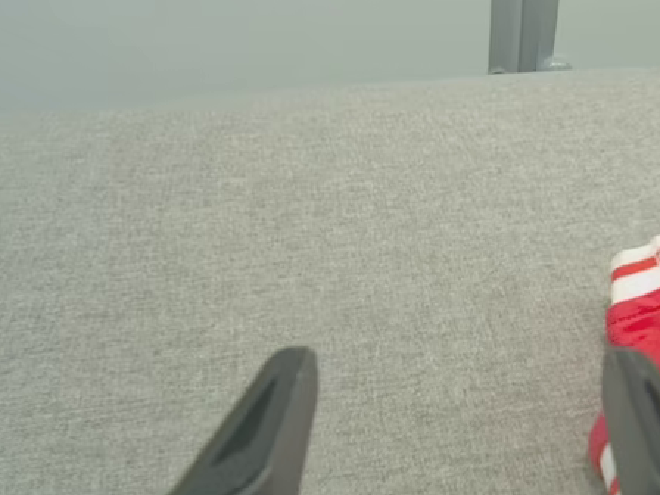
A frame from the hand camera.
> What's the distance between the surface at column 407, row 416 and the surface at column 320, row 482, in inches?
1.2
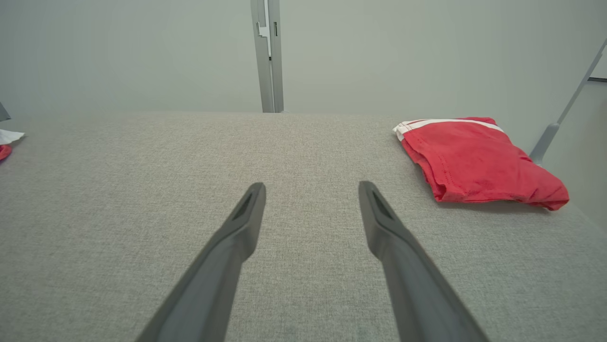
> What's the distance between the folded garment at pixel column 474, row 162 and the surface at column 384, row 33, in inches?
22.1
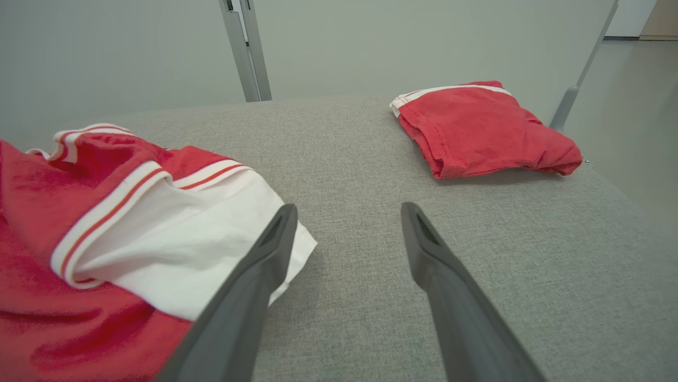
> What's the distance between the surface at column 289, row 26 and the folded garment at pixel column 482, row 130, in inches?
23.4
